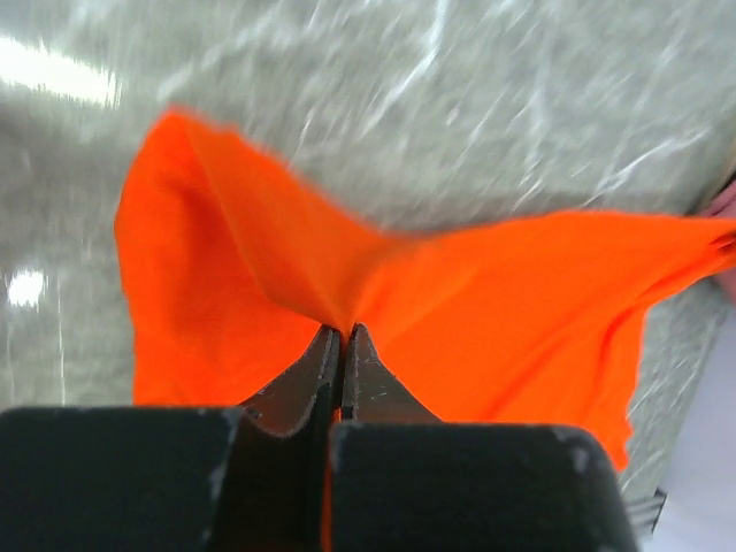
pixel (401, 222) depth: 332 mm.
pixel (559, 240) depth: 409 mm.
pixel (544, 289) depth: 428 mm.
pixel (330, 221) depth: 299 mm.
pixel (275, 153) depth: 273 mm.
pixel (368, 169) depth: 307 mm.
depth of pixel (74, 131): 221 mm.
point-to-point distance pixel (275, 153)–pixel (544, 289): 287 mm.
